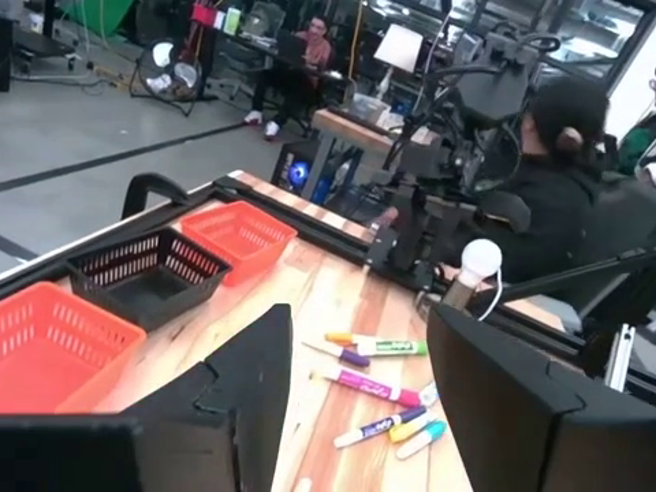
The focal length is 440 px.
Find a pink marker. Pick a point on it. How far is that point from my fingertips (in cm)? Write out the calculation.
Where the fingertips would meet: pixel (365, 327), depth ≈ 11.0 cm
Pink marker: pixel (340, 375), depth ≈ 51.3 cm
Ahead = object depth - fingertip depth = 51.3 - 11.0 = 40.3 cm
Right of the fingertips ≈ 0.9 cm
Down from the fingertips ≈ 12.6 cm
Total distance = √(ahead² + right² + down²) = √(40.3² + 0.9² + 12.6²) = 42.2 cm
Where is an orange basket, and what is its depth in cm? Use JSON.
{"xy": [34, 356], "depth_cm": 39.6}
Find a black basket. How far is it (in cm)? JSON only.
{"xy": [152, 275], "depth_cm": 56.1}
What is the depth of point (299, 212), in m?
0.871
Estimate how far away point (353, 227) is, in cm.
94.5
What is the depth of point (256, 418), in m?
0.070
